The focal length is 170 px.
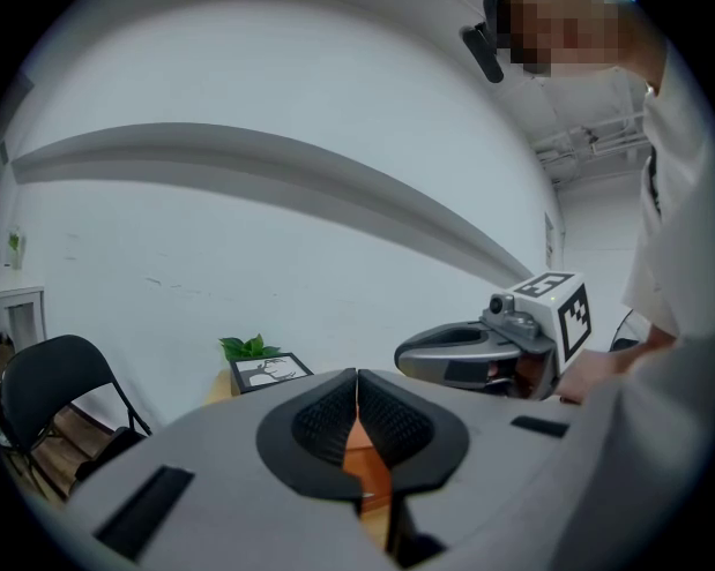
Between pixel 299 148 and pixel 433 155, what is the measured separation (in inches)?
21.11

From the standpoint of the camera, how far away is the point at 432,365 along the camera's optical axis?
12.5 centimetres

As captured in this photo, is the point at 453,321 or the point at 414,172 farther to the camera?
the point at 453,321

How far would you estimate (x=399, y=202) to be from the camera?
26.89 inches

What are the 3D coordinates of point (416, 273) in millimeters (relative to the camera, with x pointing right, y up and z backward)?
(276, 54, -793)

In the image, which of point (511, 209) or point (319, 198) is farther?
point (511, 209)

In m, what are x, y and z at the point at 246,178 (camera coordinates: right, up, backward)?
(-0.394, 0.382, -0.500)

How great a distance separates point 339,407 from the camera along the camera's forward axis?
3.36 inches

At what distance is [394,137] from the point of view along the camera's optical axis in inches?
20.54

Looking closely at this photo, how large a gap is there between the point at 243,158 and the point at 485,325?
2.674ft

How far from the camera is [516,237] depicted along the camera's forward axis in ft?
2.985

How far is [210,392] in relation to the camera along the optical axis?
378 mm

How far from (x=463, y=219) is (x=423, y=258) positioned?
259mm

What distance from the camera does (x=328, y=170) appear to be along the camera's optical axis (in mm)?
543

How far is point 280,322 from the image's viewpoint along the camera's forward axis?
58.9 centimetres

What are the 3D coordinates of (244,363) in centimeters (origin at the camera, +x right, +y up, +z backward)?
(-32.2, -22.5, -42.2)

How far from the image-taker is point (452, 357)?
119mm

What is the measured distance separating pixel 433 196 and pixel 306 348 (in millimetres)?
764

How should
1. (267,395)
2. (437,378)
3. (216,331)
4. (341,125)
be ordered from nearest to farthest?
(267,395) → (437,378) → (341,125) → (216,331)

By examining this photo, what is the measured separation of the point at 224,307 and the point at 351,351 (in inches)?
20.17

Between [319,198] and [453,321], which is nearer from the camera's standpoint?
[319,198]

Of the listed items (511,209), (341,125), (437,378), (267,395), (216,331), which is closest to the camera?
(267,395)

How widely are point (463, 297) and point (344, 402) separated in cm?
106.5
